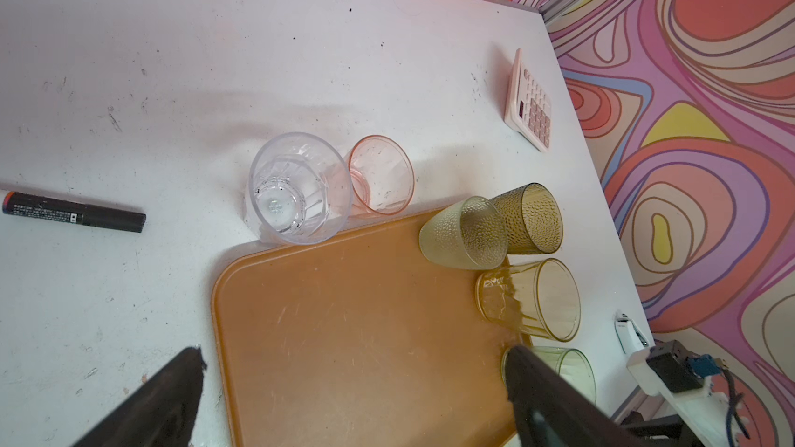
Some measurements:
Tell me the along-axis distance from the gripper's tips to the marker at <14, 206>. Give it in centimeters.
Around 12.9 centimeters forward.

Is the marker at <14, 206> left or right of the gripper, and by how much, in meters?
Roughly 0.232 meters left.

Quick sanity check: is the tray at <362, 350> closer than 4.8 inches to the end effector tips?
No.

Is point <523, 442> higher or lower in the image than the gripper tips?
Point <523, 442> is lower in the image.

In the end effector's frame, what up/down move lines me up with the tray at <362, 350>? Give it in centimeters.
Shift 19.4 centimeters down.

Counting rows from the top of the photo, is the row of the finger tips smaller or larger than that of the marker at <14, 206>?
The row number is larger for the finger tips.

